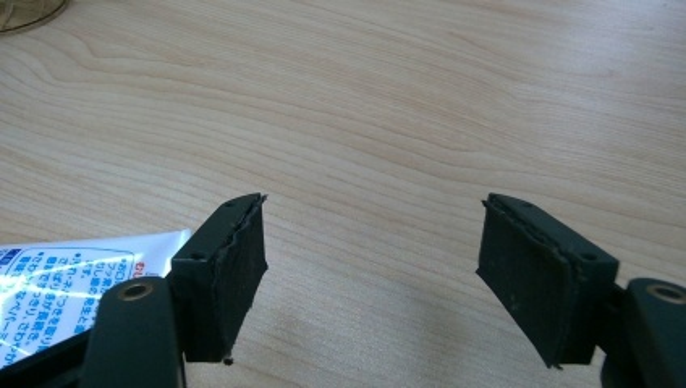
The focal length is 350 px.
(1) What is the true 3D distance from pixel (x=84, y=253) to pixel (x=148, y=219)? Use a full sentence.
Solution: The distance separating pixel (x=84, y=253) and pixel (x=148, y=219) is roughly 1.2 in.
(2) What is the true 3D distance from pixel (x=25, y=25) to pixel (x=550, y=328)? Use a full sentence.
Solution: The distance separating pixel (x=25, y=25) and pixel (x=550, y=328) is roughly 12.3 in.
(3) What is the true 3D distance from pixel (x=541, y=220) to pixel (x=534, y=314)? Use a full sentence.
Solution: The distance separating pixel (x=541, y=220) and pixel (x=534, y=314) is roughly 0.8 in.
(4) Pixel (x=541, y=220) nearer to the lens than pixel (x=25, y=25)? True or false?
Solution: True.
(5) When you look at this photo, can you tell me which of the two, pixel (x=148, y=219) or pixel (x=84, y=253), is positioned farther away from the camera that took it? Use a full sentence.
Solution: Of pixel (x=148, y=219) and pixel (x=84, y=253), the camera is farther from pixel (x=148, y=219).
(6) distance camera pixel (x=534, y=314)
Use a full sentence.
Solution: The range from the camera to pixel (x=534, y=314) is 3.0 in.
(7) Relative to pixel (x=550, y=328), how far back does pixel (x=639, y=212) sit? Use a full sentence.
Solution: Seen from the camera, pixel (x=639, y=212) lies further off than pixel (x=550, y=328) by about 3.1 in.
